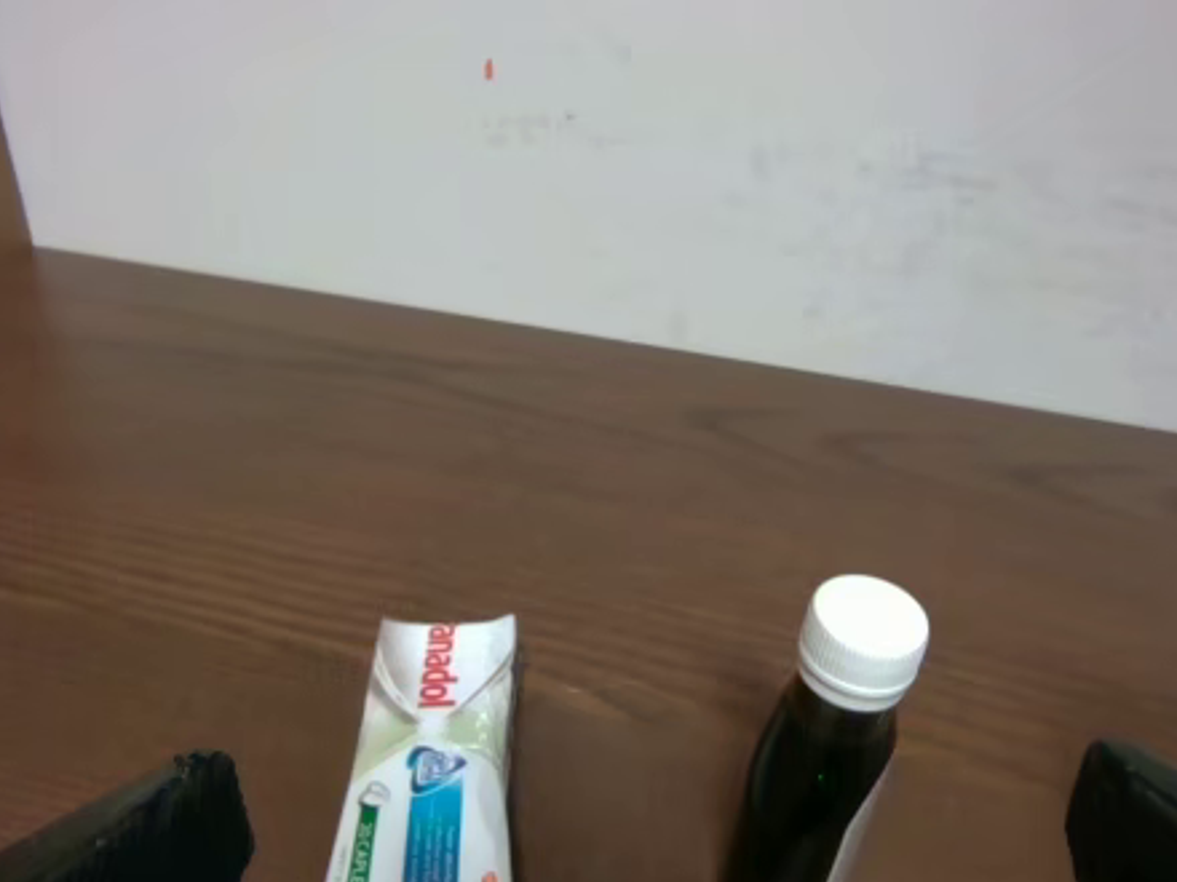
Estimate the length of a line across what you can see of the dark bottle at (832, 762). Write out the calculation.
True size ~ 3.3 cm
Opposite edges: (760, 737), (881, 780)
Size in the image = sqrt((881 - 760)**2 + (780 - 737)**2) = 128 px
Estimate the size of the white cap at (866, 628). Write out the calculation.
True size ~ 3.5 cm
Opposite edges: (841, 707), (883, 580)
Size in the image = sqrt((883 - 841)**2 + (707 - 580)**2) = 134 px
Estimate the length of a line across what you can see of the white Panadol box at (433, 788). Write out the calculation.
True size ~ 4.6 cm
Opposite edges: (350, 787), (508, 789)
Size in the image = sqrt((508 - 350)**2 + (789 - 787)**2) = 158 px
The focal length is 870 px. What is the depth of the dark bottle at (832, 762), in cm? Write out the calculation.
Depth = focal length * true size / size in the image = 870 * 3.3 / 128 = 22.4 cm
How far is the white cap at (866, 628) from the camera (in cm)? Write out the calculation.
Depth = focal length * true size / size in the image = 870 * 3.5 / 134 = 22.7 cm
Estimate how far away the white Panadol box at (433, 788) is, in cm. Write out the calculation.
Depth = focal length * true size / size in the image = 870 * 4.6 / 158 = 25.3 cm
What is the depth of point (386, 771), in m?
0.258
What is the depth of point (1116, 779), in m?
0.087
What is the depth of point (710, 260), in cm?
60.3
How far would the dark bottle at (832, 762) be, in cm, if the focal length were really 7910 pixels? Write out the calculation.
Depth = focal length * true size / size in the image = 7910 * 3.3 / 128 = 203.9 cm
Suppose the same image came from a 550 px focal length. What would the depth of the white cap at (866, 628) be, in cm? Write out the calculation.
Depth = focal length * true size / size in the image = 550 * 3.5 / 134 = 14.4 cm
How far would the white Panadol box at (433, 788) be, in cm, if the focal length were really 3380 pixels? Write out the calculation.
Depth = focal length * true size / size in the image = 3380 * 4.6 / 158 = 98.4 cm
